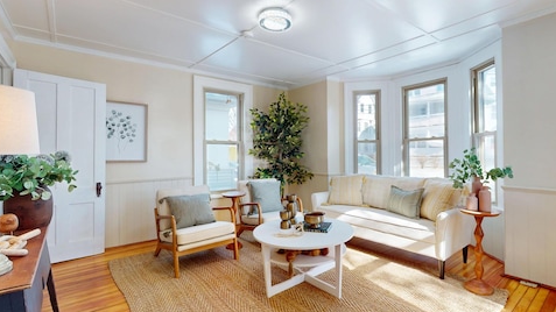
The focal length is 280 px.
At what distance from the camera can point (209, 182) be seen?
4561 mm

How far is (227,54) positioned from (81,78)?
1738 millimetres

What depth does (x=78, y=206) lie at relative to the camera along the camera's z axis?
3423mm

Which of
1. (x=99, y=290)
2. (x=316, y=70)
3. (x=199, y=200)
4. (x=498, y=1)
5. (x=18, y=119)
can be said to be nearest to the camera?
(x=18, y=119)

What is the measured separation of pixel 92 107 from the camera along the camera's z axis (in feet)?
11.5

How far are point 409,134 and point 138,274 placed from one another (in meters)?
4.00

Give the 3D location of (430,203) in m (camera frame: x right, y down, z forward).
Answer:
(1.71, 0.53, 3.03)

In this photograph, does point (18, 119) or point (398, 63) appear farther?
point (398, 63)

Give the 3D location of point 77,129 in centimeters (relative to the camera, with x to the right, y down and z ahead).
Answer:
(-225, -30, 342)

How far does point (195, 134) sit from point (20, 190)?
2454 mm

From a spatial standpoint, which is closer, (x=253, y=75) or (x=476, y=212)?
(x=476, y=212)

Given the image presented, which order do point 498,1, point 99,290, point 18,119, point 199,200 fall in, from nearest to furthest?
point 18,119 → point 498,1 → point 99,290 → point 199,200

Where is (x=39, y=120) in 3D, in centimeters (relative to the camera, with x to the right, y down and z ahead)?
(-251, -38, 324)

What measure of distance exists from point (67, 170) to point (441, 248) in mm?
3143

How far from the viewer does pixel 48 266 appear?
6.86ft

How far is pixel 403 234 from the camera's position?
2874mm

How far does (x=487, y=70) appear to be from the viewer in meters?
3.17

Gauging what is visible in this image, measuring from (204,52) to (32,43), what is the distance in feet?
5.82

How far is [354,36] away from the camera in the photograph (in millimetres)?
2992

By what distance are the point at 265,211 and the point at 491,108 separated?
10.1 feet

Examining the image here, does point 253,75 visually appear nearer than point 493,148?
No

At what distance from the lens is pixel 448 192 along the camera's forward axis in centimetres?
296

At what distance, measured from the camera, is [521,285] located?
2.41 metres
